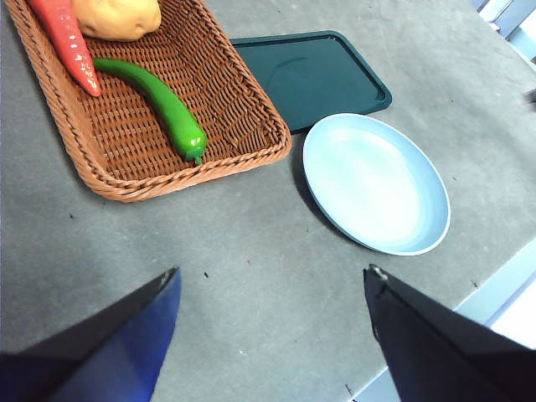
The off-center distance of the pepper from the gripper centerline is 11 cm to the left.
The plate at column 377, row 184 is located 37 cm from the end effector's fingertips.
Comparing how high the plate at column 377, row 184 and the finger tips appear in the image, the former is higher.
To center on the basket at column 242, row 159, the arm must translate left.
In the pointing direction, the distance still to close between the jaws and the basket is 21 cm.
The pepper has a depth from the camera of 37 cm.
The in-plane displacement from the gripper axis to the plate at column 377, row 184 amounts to 13 cm to the right and 7 cm down.
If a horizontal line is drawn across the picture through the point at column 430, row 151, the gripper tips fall below it.
